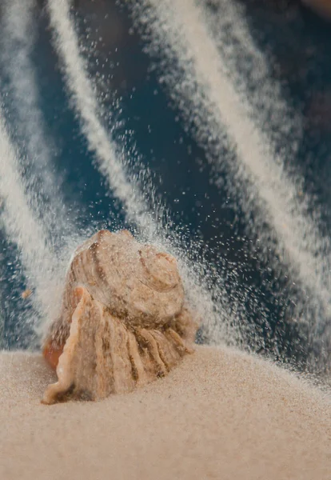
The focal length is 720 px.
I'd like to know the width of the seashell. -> Looks like 60 millimeters.
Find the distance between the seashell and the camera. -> It's 253 millimeters away.
